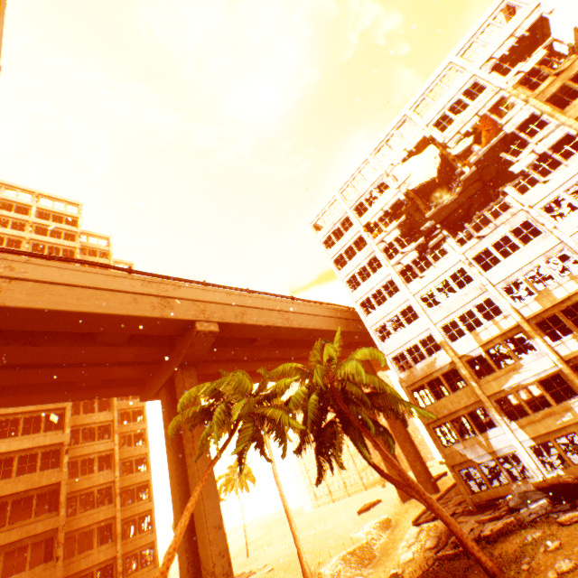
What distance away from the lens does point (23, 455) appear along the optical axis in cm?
2297

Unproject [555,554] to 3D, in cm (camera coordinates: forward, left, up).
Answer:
(918, -848, -842)

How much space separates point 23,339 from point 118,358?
17.6 ft

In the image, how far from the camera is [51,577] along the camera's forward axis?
65.2 ft

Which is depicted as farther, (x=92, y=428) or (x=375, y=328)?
(x=92, y=428)

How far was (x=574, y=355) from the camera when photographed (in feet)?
56.9

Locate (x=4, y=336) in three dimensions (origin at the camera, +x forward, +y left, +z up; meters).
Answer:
(15.40, 15.18, -2.53)

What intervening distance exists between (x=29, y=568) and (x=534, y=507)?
31136 millimetres

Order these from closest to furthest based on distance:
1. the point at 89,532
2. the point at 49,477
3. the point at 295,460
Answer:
the point at 49,477, the point at 89,532, the point at 295,460

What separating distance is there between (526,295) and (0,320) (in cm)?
3952

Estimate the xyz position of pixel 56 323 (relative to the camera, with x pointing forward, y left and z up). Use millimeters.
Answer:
(15234, 12259, -1833)

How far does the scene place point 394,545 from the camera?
23.0 meters

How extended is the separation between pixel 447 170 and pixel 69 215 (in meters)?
48.8

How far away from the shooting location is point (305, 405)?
18.0 meters

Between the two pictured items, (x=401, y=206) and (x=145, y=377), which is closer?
(x=145, y=377)

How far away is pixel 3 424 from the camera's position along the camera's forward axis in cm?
2527

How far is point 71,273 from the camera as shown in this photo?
51.9ft

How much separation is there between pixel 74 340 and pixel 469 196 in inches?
1328

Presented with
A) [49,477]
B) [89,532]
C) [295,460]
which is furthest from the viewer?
[295,460]

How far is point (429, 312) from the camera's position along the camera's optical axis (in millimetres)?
23906

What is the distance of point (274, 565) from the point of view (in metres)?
27.5

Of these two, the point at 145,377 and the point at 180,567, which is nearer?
the point at 180,567

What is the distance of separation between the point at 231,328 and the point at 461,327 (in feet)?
57.5
